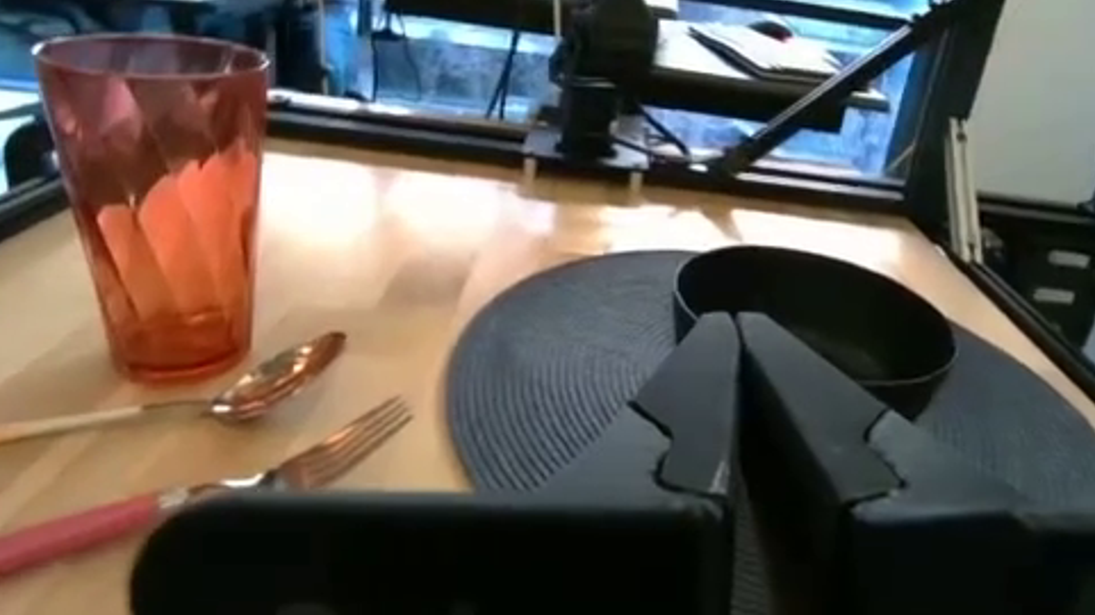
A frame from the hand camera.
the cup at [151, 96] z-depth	313mm
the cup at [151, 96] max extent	175mm
